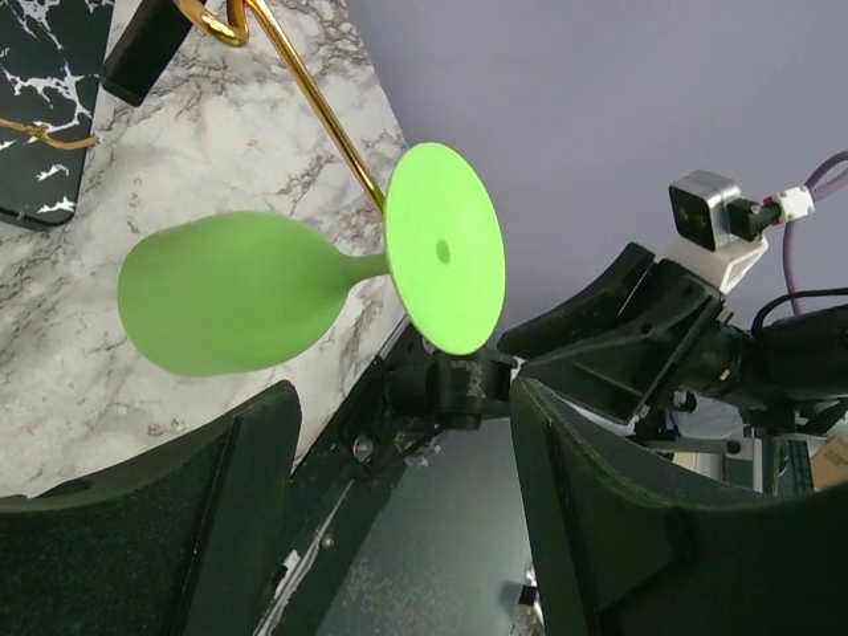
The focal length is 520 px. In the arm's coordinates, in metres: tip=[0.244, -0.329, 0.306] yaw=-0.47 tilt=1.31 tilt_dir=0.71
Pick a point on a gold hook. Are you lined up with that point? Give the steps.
Gold hook: pixel (231, 32)
Spot straight below the gripper: (15, 419)
Offset right in the image ≈ -0.060 m (measured parallel to the ground, though from here the point appears right of the landing spot)
Offset up in the image ≈ 0.079 m
Image right, in the arm's axes = (cos(yaw), sin(yaw)) = (cos(-0.47), sin(-0.47)) = (0.892, -0.453)
Image up, in the arm's axes = (-sin(yaw), cos(yaw)) = (0.453, 0.892)
Move = offset right × image right + offset up × image up = -0.060 × (0.892, -0.453) + 0.079 × (0.453, 0.892) = (-0.018, 0.098) m
New position = tip + move = (0.244, -0.329) + (-0.018, 0.098) = (0.226, -0.231) m
Distance to move = √((-0.018)² + 0.098²) = 0.100 m
Lined up (within 0.02 m)? 0.100 ≥ 0.02, so no
